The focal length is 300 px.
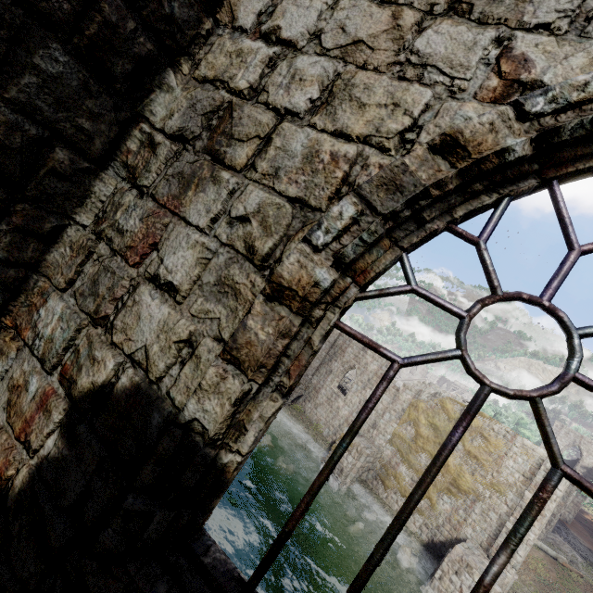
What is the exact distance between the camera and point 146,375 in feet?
5.29

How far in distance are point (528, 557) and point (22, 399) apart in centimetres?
3119

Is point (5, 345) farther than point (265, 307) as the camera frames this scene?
Yes

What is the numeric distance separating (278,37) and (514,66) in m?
1.33

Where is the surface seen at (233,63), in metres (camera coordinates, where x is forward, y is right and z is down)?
(1.91, -0.41, -1.50)

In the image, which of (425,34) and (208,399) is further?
(425,34)

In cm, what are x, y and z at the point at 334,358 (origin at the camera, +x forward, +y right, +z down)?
(3122, 395, 649)

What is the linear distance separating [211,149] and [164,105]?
0.59 m

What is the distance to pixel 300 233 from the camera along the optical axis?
1.52 meters

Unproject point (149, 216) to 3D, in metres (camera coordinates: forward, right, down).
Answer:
(1.85, -0.92, -0.50)

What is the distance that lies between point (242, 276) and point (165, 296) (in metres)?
0.49

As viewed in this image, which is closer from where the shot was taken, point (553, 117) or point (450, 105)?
point (553, 117)

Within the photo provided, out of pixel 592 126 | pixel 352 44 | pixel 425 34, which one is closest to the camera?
pixel 592 126

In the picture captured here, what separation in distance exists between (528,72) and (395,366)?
1481 mm

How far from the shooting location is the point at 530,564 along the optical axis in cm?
2009

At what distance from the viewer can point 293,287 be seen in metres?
1.44

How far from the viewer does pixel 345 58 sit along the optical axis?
1665 millimetres

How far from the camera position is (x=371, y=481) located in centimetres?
2367

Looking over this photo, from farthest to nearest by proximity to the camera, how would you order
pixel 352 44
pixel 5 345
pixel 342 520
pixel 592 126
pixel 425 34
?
pixel 342 520 → pixel 5 345 → pixel 352 44 → pixel 425 34 → pixel 592 126

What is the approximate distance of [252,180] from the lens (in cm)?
168

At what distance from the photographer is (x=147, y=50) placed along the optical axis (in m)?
1.83

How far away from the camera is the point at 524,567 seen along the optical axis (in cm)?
1986

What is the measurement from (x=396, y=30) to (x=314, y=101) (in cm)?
56
